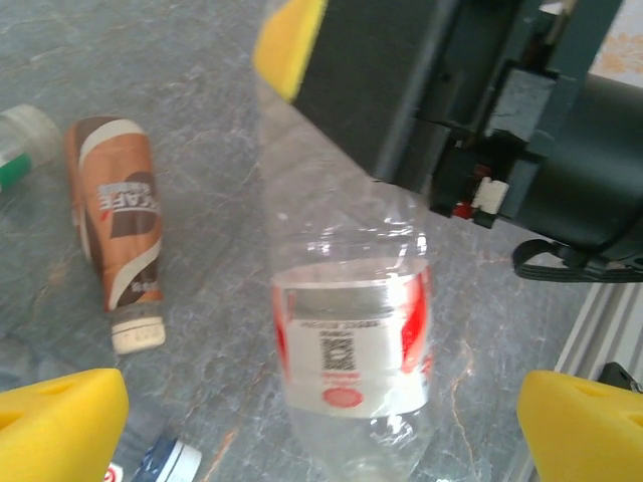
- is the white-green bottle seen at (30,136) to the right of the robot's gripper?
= No.
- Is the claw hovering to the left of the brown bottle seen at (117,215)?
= No.
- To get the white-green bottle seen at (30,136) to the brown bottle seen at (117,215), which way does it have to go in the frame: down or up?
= down
